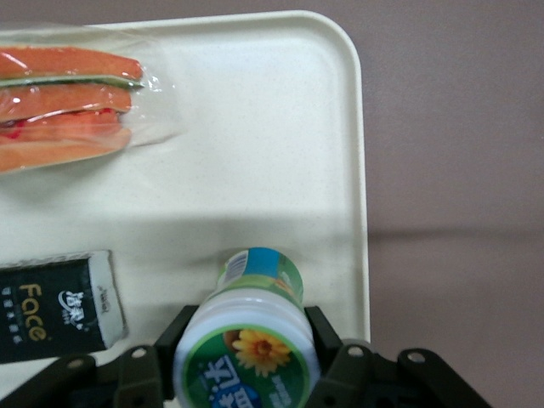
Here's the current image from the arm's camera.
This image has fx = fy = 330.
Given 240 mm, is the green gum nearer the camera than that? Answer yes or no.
yes

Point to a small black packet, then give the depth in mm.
(x=58, y=304), 174 mm

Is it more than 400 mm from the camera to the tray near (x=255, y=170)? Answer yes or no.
no

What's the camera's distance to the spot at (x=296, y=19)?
approximately 178 mm

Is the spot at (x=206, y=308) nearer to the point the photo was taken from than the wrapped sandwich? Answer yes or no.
yes

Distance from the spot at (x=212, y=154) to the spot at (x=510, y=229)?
approximately 187 mm

